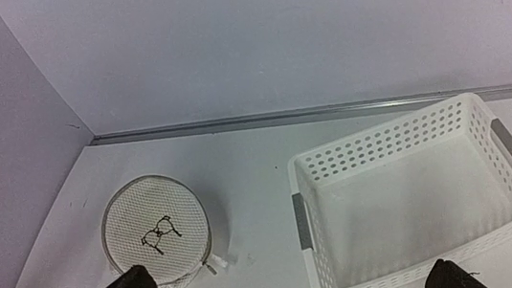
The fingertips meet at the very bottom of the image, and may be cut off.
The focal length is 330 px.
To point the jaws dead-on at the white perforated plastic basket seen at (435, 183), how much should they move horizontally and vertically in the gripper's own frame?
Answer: Move 209 mm right and 188 mm down.
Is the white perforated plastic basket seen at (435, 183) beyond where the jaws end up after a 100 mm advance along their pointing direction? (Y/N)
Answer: Y
